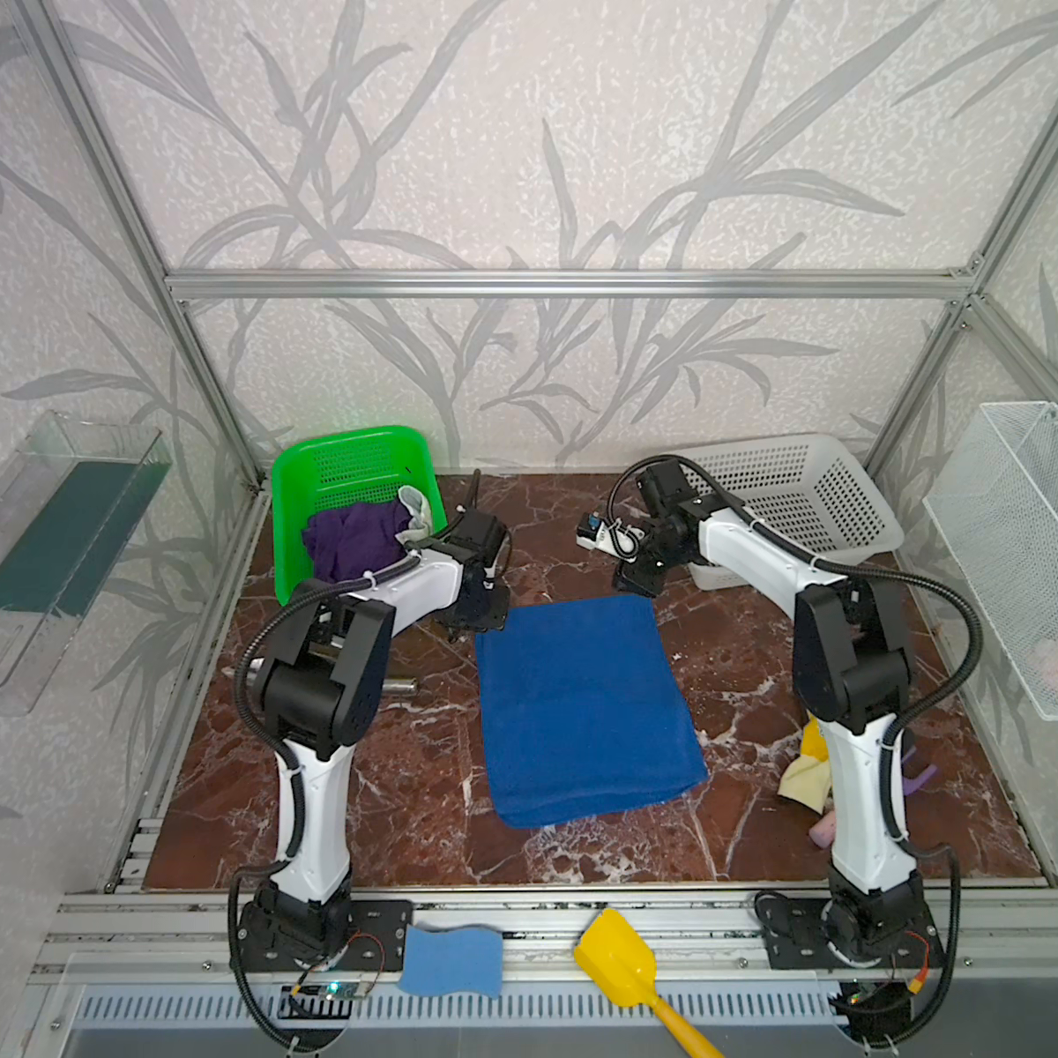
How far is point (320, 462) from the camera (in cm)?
117.8
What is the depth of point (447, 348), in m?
1.084
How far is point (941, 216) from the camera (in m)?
0.917
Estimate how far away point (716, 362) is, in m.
1.107
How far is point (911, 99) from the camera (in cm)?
80.9
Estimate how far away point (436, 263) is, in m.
0.966
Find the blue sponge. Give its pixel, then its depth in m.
(453, 958), 0.710 m
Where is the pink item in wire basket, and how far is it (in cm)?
(1052, 663), 74.9 cm
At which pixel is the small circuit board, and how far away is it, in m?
(336, 1000), 0.725 m
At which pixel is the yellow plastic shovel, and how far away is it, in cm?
(616, 954), 72.8 cm
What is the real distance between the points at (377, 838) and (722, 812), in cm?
44.7
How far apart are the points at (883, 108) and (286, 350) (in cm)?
91.7
